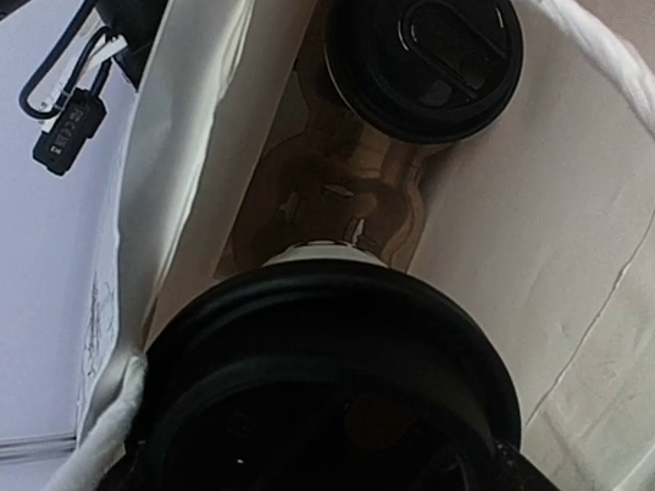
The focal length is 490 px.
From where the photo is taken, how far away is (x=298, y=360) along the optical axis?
0.256ft

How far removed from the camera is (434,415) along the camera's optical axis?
0.253 feet

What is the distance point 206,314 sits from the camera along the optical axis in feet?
0.30

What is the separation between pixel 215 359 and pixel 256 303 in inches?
0.53

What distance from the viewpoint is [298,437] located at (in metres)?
0.09

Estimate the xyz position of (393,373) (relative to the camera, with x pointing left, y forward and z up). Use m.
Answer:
(-0.011, 0.078, -0.021)

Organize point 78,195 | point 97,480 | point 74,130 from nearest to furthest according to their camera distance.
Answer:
point 97,480 < point 74,130 < point 78,195

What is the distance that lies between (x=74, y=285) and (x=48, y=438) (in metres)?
0.30

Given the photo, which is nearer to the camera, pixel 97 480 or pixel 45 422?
pixel 97 480

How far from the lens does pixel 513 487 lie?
76mm

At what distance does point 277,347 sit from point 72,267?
69.6cm

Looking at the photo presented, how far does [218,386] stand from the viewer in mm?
79

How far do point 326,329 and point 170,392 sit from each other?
0.104ft

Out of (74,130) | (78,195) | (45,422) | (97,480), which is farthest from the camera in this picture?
(45,422)

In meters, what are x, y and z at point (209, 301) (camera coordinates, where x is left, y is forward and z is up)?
(0.022, 0.091, -0.011)

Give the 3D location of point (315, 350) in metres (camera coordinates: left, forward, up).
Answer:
(0.002, 0.079, -0.017)

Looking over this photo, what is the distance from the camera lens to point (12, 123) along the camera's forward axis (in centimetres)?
53.5

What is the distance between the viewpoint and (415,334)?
0.291 feet

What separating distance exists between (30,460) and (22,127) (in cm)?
54.7

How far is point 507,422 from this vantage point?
0.09 m

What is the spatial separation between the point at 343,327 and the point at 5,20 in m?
0.65

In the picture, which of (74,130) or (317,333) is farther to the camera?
(74,130)

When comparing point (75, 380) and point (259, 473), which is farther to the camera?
point (75, 380)
